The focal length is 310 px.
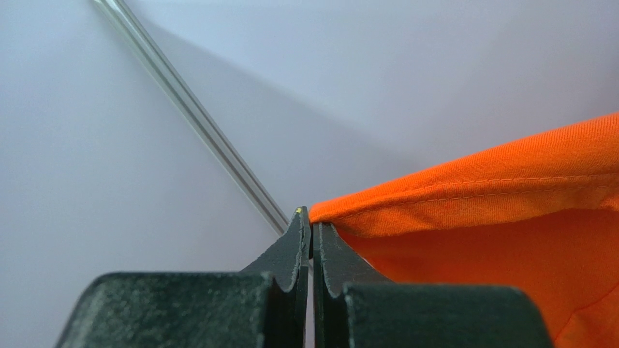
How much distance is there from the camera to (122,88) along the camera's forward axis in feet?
1.833

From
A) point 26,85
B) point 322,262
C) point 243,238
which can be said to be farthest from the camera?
point 243,238

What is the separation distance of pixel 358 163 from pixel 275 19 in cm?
31.5

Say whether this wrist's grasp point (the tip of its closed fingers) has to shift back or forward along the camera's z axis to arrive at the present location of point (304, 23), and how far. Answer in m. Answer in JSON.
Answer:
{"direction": "forward", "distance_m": 0.394}

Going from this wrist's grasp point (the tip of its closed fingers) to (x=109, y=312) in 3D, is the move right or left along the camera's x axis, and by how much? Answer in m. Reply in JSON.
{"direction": "left", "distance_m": 0.020}

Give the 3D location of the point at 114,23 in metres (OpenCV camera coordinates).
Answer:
(-0.352, -0.271, 0.549)

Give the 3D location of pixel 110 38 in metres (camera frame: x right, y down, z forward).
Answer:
(-0.358, -0.245, 0.549)

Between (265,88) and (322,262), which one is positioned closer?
(322,262)

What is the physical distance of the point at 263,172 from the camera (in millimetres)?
694

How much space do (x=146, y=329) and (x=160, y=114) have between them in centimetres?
64.1

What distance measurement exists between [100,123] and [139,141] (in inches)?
2.60

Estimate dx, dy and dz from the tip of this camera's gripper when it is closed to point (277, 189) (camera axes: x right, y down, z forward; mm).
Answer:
(-82, 9, 561)

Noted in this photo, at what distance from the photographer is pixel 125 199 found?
561 mm

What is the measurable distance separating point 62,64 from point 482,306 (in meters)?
0.677

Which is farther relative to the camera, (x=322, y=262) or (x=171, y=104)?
(x=171, y=104)

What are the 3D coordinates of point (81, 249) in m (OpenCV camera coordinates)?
(-0.395, 0.123, 0.529)

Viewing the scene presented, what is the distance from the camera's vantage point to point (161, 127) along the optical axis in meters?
0.594

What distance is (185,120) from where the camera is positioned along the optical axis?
0.620 metres

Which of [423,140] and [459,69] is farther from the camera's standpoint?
[423,140]

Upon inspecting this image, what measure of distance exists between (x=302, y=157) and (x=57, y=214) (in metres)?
0.439

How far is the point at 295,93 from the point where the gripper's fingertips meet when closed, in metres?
0.489

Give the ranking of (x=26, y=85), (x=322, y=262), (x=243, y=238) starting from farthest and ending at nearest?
1. (x=243, y=238)
2. (x=26, y=85)
3. (x=322, y=262)

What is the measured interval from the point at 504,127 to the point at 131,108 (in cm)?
69.1

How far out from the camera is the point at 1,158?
477mm

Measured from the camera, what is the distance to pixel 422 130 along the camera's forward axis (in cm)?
60.8

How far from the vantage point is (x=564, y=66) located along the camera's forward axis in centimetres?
52.6

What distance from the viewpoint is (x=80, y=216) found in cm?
52.7
